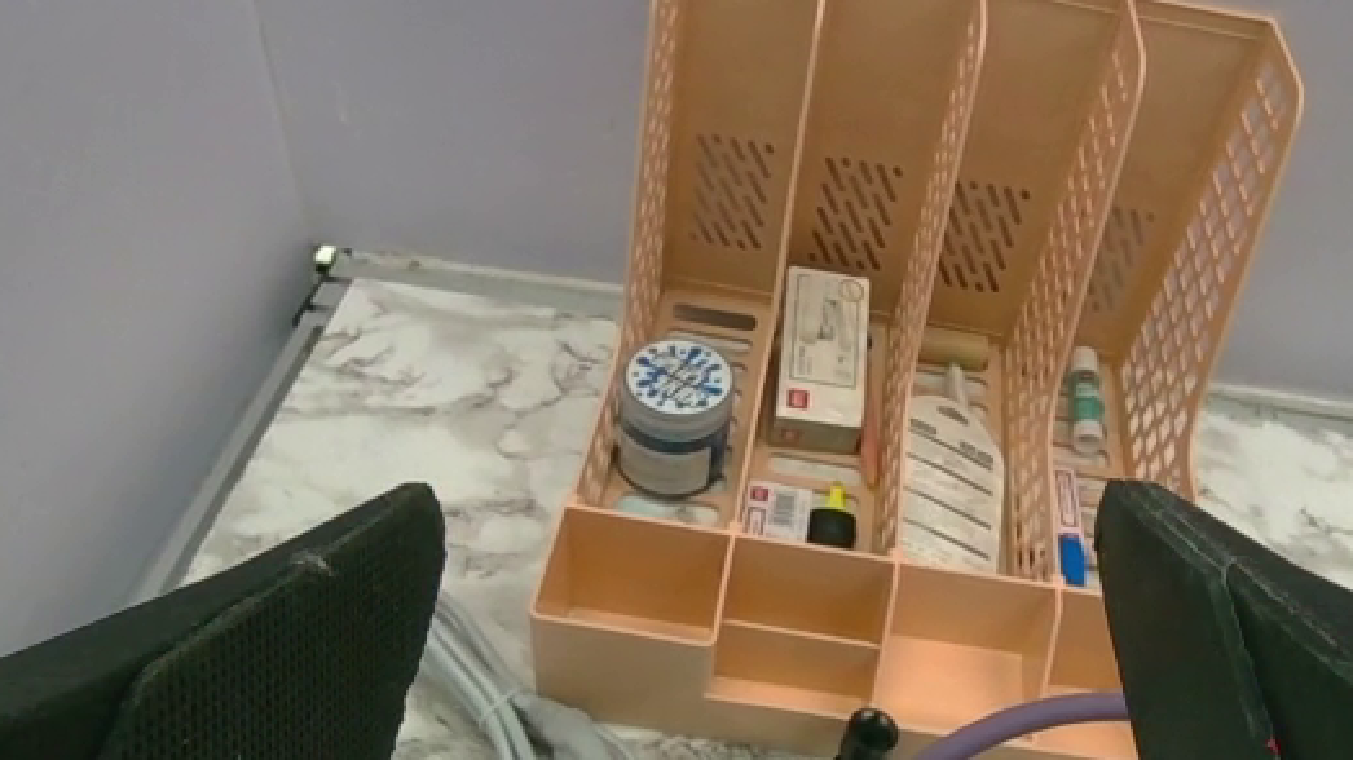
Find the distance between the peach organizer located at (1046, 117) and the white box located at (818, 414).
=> Roughly 21.8 centimetres.
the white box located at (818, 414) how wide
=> Roughly 5.4 centimetres.
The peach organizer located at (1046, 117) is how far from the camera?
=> Roughly 64.5 centimetres.
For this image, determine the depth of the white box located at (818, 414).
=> Roughly 67.2 centimetres.
